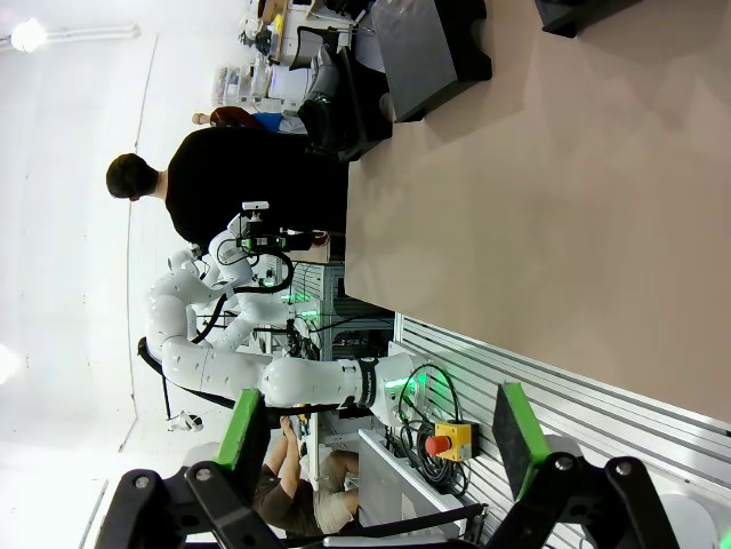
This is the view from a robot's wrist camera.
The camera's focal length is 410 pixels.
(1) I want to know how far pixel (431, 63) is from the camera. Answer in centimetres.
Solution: 56.5 cm
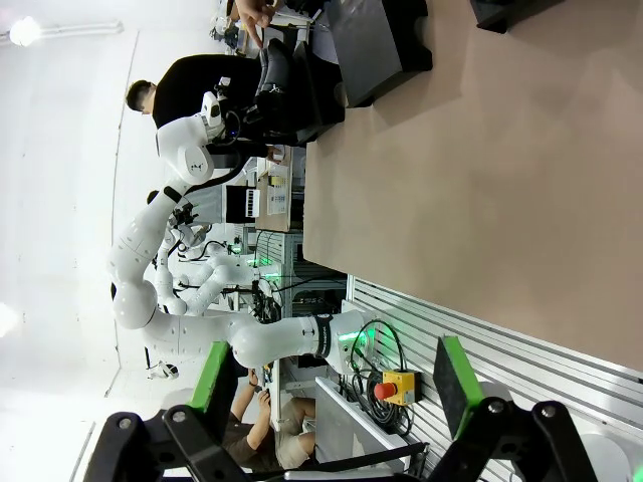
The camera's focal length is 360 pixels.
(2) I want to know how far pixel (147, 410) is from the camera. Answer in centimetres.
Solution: 376.4 cm
